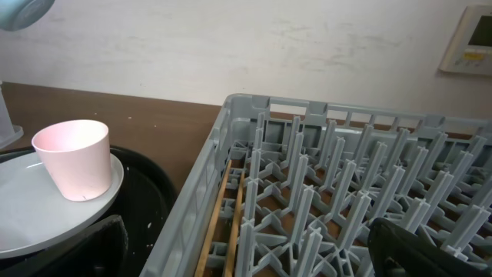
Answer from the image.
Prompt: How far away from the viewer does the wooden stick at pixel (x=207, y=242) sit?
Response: 26.0 cm

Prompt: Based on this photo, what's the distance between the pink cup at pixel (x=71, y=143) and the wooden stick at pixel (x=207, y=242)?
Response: 22.1 cm

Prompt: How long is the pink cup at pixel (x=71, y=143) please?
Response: 10.0 cm

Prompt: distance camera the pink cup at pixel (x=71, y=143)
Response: 32.1 cm

